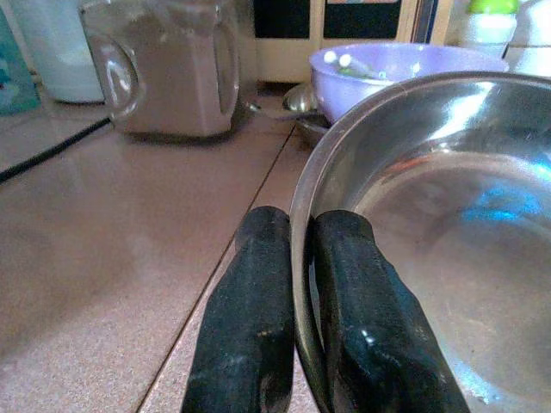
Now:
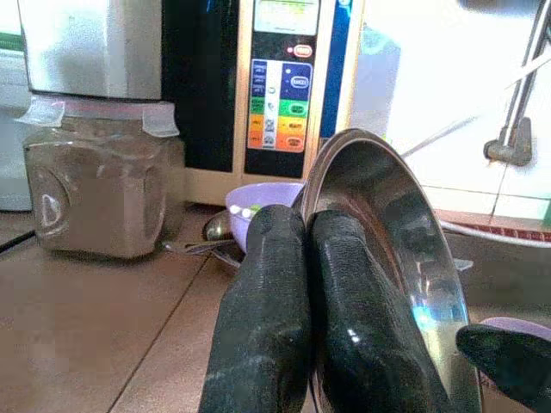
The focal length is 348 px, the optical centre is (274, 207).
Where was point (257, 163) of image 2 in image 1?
[340, 23]
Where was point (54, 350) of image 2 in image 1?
[144, 222]
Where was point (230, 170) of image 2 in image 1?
[307, 36]
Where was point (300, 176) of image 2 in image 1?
[393, 36]
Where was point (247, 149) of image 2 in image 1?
[327, 5]
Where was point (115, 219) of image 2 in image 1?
[187, 91]
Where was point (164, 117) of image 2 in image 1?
out of view
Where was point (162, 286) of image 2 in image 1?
[244, 164]
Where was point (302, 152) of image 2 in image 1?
[398, 4]
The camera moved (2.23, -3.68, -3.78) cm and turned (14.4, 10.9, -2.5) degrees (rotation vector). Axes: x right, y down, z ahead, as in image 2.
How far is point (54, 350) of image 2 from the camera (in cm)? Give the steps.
Same point in image 1: (144, 222)
Lens distortion: small
With the camera's turn undone = (144, 222) rotated by (-14.4, -10.9, 2.5) degrees = (51, 311)
Disparity in y = 311 - 350 = -39 px
Pixels from centre = 311 - 207 = 104 px
Depth = (focal length * move down - pixels from centre * move ahead) / disparity = (348 * (-3.68) - 104 * (-3.78)) / (-39) = (-1280.64 - (-393.12)) / (-39) = -887.52 / (-39) = 22.8 cm
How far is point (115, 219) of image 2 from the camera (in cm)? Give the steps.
Same point in image 1: (187, 91)
Lens distortion: small
With the camera's turn undone = (187, 91) rotated by (-14.4, -10.9, 2.5) degrees = (122, 173)
Disparity in y = 173 - 219 = -46 px
Pixels from centre = 173 - 207 = -34 px
Depth = (focal length * move down - pixels from centre * move ahead) / disparity = (348 * (-3.68) - (-34) * (-3.78)) / (-46) = (-1280.64 - 128.52) / (-46) = -1409.16 / (-46) = 30.6 cm
